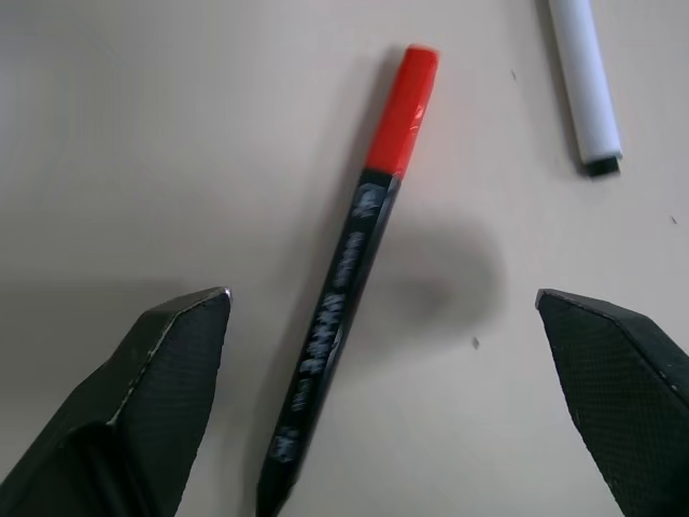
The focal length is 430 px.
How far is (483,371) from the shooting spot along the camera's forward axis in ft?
0.367

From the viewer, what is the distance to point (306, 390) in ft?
0.338

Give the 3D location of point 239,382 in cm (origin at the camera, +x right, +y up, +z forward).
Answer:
(-2.7, -3.1, 10.7)

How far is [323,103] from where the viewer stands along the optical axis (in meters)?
0.110

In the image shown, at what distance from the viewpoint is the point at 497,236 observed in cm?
11.3

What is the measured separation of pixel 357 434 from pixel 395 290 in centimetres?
3.9

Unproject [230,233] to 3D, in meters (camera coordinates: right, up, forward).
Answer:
(-0.029, 0.007, 0.108)

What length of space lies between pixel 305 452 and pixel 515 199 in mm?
86

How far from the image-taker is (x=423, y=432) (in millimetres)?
110

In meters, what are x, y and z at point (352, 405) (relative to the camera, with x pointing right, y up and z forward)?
(0.002, -0.038, 0.110)

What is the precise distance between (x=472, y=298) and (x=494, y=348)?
0.57 inches

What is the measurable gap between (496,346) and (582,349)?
3.2cm

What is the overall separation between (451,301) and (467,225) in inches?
0.81

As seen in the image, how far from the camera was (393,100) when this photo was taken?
0.348ft

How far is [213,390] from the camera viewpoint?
0.293 ft

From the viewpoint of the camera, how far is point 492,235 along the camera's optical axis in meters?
0.113

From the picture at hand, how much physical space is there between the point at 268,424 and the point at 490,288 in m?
0.068

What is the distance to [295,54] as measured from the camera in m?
0.110
